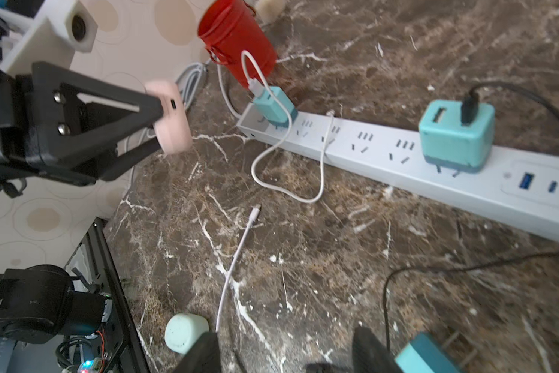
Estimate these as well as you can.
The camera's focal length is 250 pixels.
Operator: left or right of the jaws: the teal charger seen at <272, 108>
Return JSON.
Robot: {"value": "left"}
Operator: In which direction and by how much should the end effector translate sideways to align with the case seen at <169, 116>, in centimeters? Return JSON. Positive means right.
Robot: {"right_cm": -9.5}
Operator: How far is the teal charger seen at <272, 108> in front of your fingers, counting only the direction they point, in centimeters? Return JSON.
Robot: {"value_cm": 25.7}
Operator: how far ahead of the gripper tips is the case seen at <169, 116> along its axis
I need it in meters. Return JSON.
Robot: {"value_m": 0.146}
